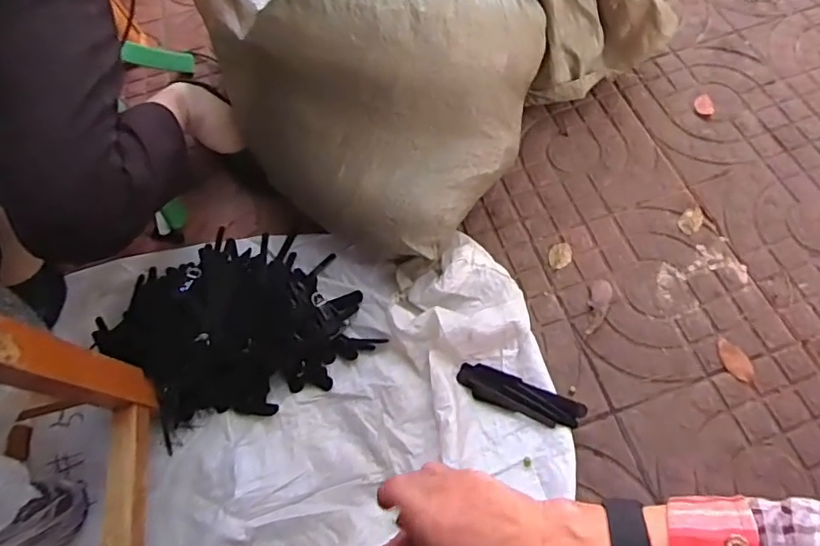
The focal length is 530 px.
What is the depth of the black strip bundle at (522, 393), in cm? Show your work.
Edge pixels: (457, 372), (582, 420)
Physical size ≈ 15.9 cm
Size in the image = √((582 - 457)² + (420 - 372)²) = 134 px
Depth = focal length · physical size / size in the image = 530 · 15.9 / 134 = 62.9 cm
